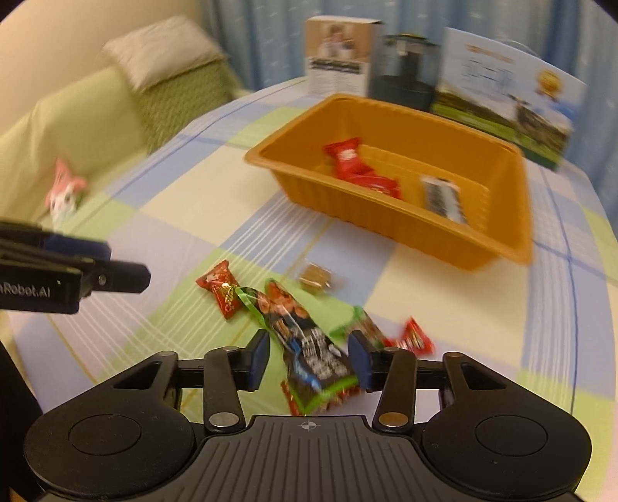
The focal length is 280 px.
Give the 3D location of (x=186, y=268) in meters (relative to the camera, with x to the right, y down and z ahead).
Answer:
(-0.116, 0.001, 0.258)

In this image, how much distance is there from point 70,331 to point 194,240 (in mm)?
168

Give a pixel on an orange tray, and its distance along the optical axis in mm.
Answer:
(498,247), 183 mm

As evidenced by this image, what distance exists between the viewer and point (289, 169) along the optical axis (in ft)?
0.800

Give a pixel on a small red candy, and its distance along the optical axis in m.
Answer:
[411, 340], 0.193 m

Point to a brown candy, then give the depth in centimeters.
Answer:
(314, 278), 23.6 centimeters

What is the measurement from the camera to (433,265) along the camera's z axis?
0.833 feet

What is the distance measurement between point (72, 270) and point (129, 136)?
130.4 centimetres

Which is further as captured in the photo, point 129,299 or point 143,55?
point 143,55

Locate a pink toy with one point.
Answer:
(63,191)

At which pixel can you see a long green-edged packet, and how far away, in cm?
[305,348], 18.0 cm

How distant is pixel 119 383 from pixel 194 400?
5.27 inches

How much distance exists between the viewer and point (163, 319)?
0.731ft

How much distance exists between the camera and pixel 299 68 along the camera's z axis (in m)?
1.023

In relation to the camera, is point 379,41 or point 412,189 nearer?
point 412,189

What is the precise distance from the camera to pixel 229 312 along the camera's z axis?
0.220 meters

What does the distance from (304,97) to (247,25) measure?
920 millimetres

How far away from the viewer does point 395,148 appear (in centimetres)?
36.7

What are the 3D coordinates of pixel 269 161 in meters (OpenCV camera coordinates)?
(-0.036, -0.098, 0.255)

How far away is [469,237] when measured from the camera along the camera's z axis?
0.624ft

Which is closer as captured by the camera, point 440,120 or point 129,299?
point 129,299

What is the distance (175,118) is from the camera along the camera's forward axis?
99.4 cm
